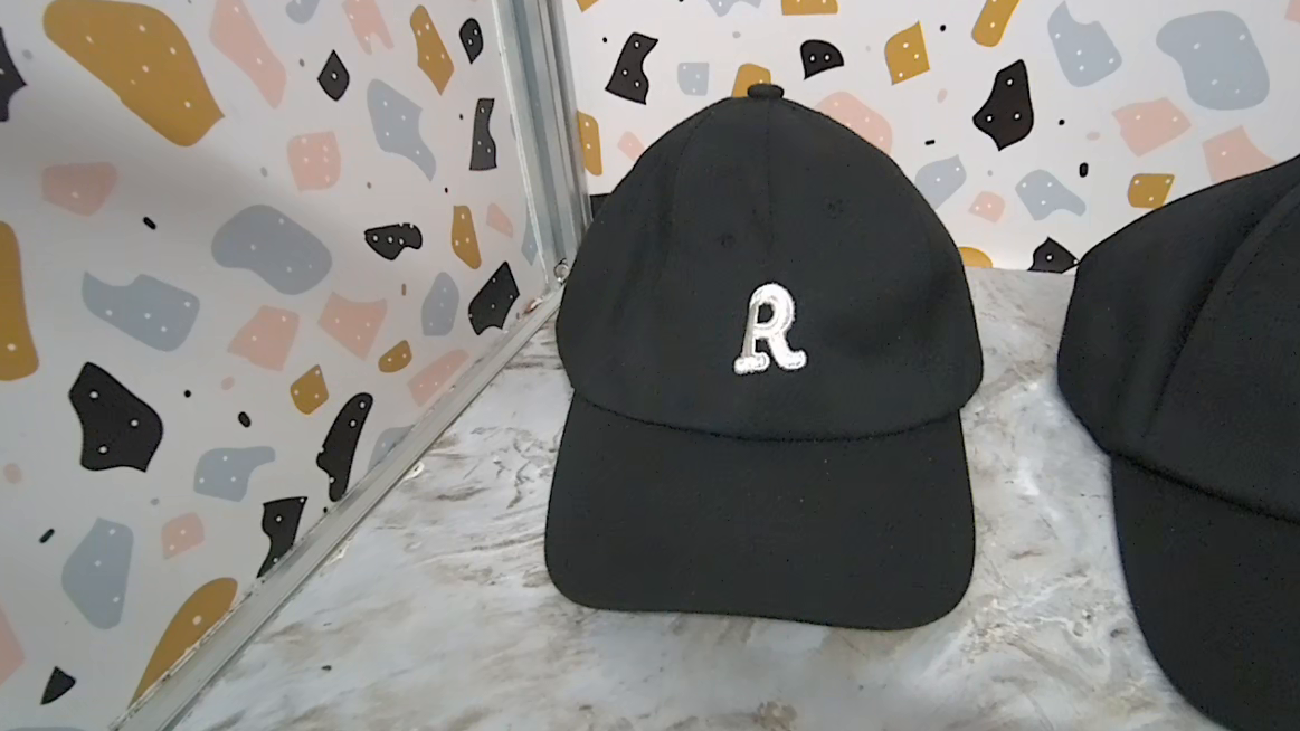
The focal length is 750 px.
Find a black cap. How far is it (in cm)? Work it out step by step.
Pixel: (768, 339)
Opposite edges: (755, 614), (783, 99)
Size in the image = sqrt((783 - 755)^2 + (614 - 99)^2) = 516 px
Actual size ≈ 20.4 cm
Depth = focal length * actual size / size in the image = 750 * 20.4 / 516 = 29.7 cm
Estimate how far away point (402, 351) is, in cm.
43.4
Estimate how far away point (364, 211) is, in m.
0.39
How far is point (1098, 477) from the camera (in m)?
0.30
